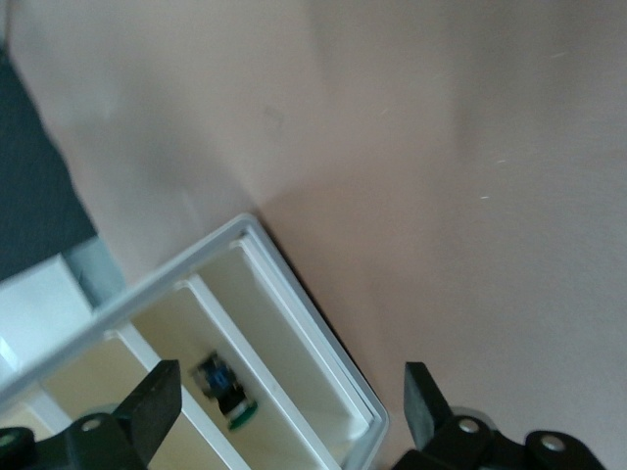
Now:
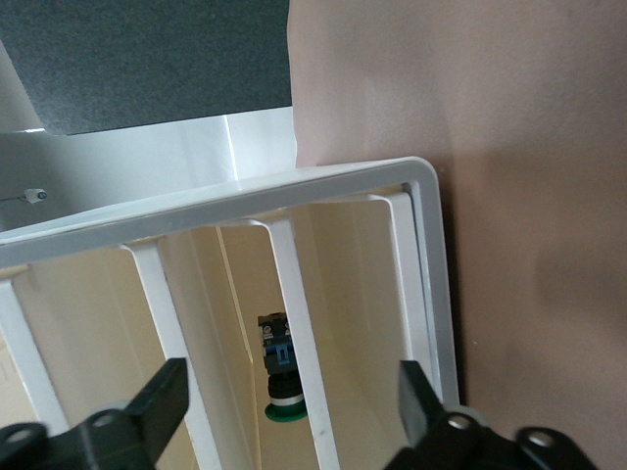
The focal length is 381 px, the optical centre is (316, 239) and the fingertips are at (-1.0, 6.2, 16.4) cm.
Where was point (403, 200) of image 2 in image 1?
[247, 238]
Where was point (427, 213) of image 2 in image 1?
[262, 240]
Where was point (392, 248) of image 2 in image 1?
[254, 268]
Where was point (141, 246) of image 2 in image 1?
[121, 325]
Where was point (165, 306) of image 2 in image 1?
[151, 355]
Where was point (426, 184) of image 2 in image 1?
[254, 225]
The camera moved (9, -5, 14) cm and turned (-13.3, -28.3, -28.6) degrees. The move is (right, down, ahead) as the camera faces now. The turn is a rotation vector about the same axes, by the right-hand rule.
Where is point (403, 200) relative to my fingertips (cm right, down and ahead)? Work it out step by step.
In image 1: (247, 238)
Lens distortion: small
Corrected for the turn = (247, 238) rotated by (13.3, 28.3, 28.6) degrees = (467, 162)
Shift in x = 467 - 403 = 64 px
Pixels from centre = 467 - 316 = 151 px
Depth = (focal length * move right - pixels from centre * move ahead) / shift = (381 * 9 - 151 * 14) / 64 = (3429 - 2114) / 64 = 1315 / 64 = 20.5 cm
Right of the camera = (x - centre x) * depth / focal length = (403 - 316) * 20.5 / 381 = 4.7 cm
Down from the camera = (y - centre y) * depth / focal length = (200 - 239) * 20.5 / 381 = -2.1 cm
From the fingertips = (right, down, depth) - fingertips = (4.7, -2.1, 20.5) - (-1.0, 6.2, 16.4) = (5.7, -8.3, 4.1) cm
Would closing now pinch that exact spot? no
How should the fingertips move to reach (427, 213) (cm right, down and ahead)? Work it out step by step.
In image 1: (262, 240)
Lens distortion: small
Corrected for the turn = (262, 240) rotated by (13.3, 28.3, 28.6) degrees = (481, 171)
Shift in x = 481 - 427 = 54 px
Pixels from centre = 481 - 316 = 165 px
Depth = (focal length * move right - pixels from centre * move ahead) / shift = (381 * 9 - 165 * 14) / 54 = (3429 - 2310) / 54 = 1119 / 54 = 20.7 cm
Right of the camera = (x - centre x) * depth / focal length = (427 - 316) * 20.7 / 381 = 6.0 cm
Down from the camera = (y - centre y) * depth / focal length = (213 - 239) * 20.7 / 381 = -1.4 cm
From the fingertips = (right, down, depth) - fingertips = (6.0, -1.4, 20.7) - (-1.0, 6.2, 16.4) = (7.0, -7.6, 4.3) cm
Would closing now pinch that exact spot? no
